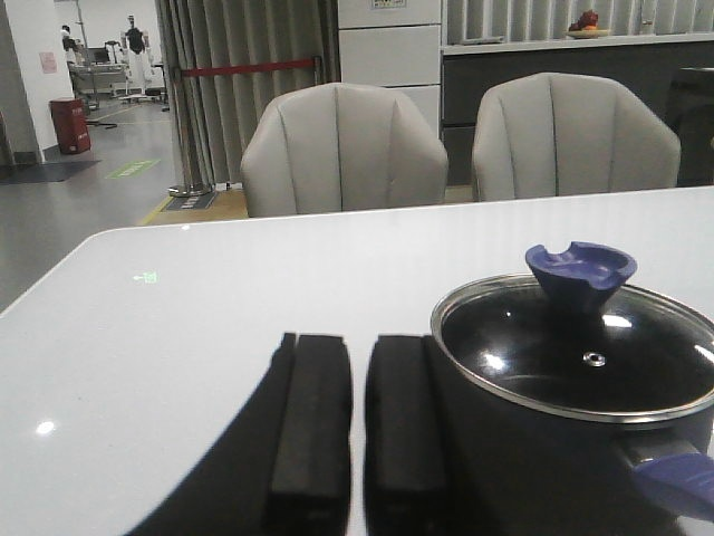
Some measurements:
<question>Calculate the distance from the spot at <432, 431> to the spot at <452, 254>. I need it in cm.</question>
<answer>It's about 62.4 cm.</answer>
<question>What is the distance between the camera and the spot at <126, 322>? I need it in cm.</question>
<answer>57.0 cm from the camera.</answer>
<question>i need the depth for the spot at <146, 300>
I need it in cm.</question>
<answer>Maybe 61.4 cm.</answer>
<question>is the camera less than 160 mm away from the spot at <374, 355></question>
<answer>yes</answer>
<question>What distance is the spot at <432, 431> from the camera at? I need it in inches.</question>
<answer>Maybe 3.5 in.</answer>
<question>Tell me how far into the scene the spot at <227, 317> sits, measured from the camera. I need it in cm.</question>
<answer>Approximately 57.1 cm.</answer>
